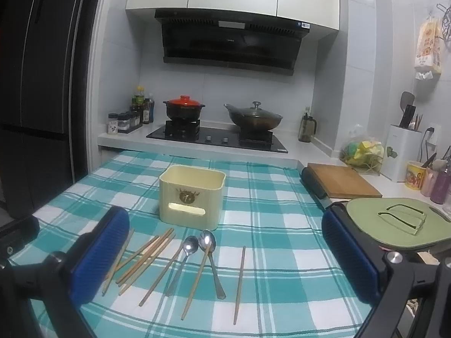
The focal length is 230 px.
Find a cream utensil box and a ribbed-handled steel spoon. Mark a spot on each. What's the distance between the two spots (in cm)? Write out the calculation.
Cream utensil box: at (191, 195), depth ≈ 54.8 cm
Ribbed-handled steel spoon: at (206, 236), depth ≈ 51.3 cm
Offset across the image ≈ 10.0 cm
Depth offset = 54.8 - 51.3 = 3.5 cm
Distance = √(offset across the image² + depth offset²) = √(10.0² + 3.5²) = 10.6 cm
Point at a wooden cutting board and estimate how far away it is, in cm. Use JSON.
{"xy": [339, 181], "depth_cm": 77.1}
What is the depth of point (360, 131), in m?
1.07
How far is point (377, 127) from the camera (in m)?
1.03
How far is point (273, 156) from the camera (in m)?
1.11
